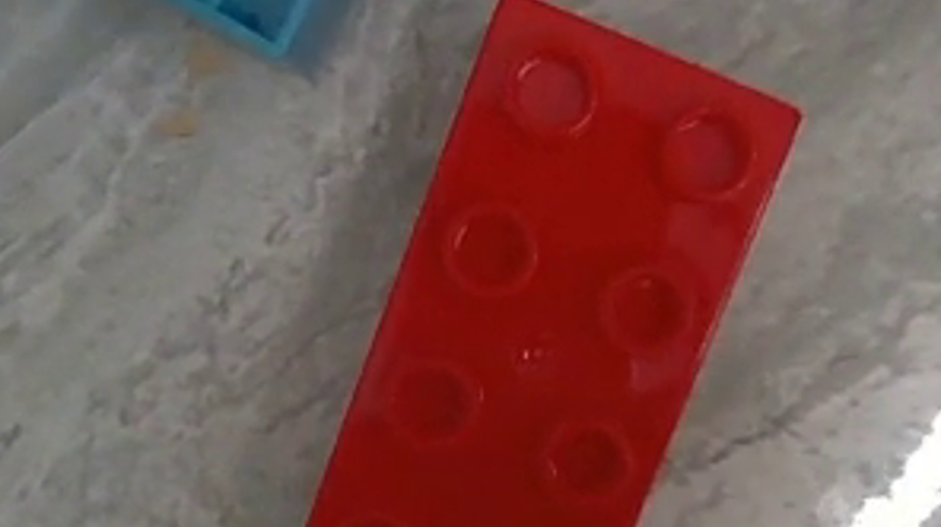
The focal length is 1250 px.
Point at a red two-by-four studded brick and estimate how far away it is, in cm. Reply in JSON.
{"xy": [605, 176], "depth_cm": 12.2}
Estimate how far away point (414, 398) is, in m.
0.124
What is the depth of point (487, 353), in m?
0.124
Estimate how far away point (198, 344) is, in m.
0.141
